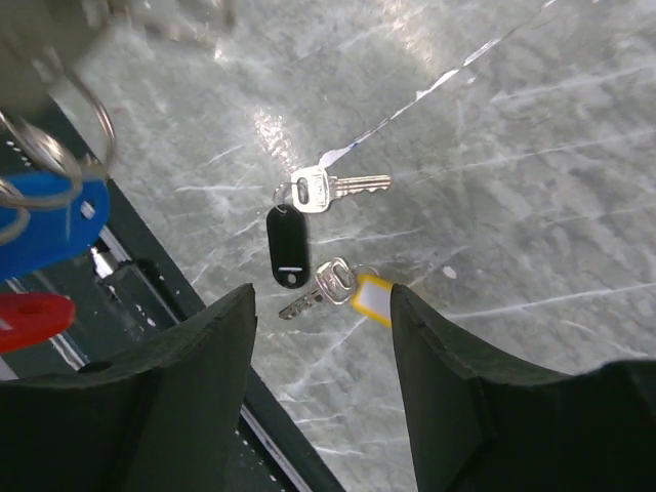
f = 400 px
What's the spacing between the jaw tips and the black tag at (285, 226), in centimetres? About 8.3cm
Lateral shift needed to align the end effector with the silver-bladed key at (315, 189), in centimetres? Left 0.6cm
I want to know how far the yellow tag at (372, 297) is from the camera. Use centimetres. About 22.0cm
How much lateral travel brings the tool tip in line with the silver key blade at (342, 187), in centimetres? Right 0.9cm
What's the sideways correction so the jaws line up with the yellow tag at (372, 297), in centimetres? Right 2.5cm
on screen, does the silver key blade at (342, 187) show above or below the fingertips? Above
